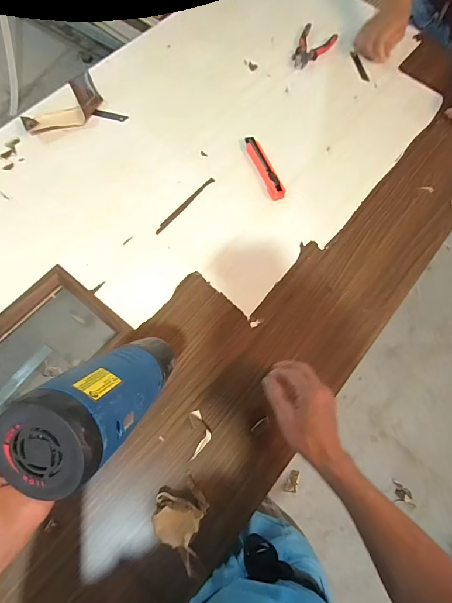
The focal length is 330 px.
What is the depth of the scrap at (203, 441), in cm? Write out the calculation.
Edges: (194, 409), (194, 459)
Real span across the view: about 7.4 cm
Span in the image = 459 - 409 = 50 px
Distance from the camera = focal length * real span / span in the image = 330 * 7.4 / 50 = 48.8 cm
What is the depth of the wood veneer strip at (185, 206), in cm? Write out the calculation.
Edges: (155, 233), (213, 178)
Real span across the view: about 15.2 cm
Span in the image = sqrt((213 - 155)^2 + (233 - 178)^2) = 80 px
Distance from the camera = focal length * real span / span in the image = 330 * 15.2 / 80 = 62.7 cm
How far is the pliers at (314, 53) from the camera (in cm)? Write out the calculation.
Edges: (311, 24), (294, 66)
Real span across the view: about 11.1 cm
Span in the image = sqrt((311 - 294)^2 + (66 - 24)^2) = 45 px
Distance from the camera = focal length * real span / span in the image = 330 * 11.1 / 45 = 81.4 cm
